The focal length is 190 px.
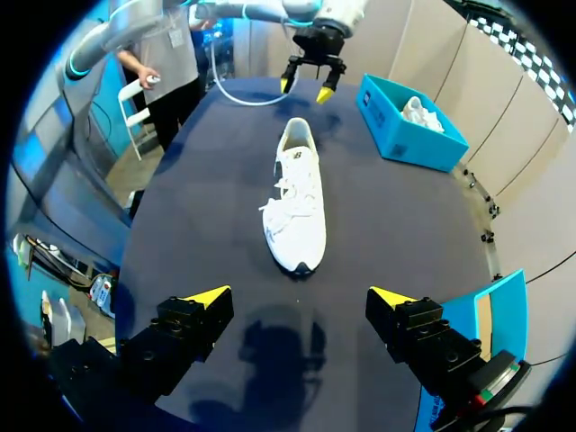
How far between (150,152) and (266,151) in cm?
196.1

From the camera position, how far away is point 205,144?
0.456 m

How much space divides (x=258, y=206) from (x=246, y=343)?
0.258 metres

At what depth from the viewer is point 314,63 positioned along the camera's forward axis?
11.77 inches

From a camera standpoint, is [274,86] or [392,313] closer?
[392,313]

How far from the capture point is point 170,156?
429mm

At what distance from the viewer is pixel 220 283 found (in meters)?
0.295

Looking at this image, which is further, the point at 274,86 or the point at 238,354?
the point at 274,86

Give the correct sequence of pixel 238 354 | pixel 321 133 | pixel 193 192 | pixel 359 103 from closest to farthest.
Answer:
pixel 238 354
pixel 193 192
pixel 321 133
pixel 359 103

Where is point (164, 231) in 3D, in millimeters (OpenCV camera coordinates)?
(-290, 22, 326)

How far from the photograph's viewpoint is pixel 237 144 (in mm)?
461

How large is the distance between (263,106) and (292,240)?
53.4cm

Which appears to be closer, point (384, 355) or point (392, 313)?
point (392, 313)

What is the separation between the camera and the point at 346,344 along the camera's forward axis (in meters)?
0.265

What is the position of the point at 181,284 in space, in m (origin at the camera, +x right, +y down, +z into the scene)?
(-0.218, 0.116, 0.282)

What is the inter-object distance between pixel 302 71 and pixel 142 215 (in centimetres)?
195.8

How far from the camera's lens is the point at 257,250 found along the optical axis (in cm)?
33.1

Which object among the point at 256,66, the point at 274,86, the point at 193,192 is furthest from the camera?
the point at 256,66

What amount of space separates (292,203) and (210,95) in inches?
28.41

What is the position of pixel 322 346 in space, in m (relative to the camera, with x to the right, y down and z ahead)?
(0.035, 0.205, 0.262)

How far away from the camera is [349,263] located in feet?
1.102

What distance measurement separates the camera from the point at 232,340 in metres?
0.251

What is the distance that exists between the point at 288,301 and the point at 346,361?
14.8 cm
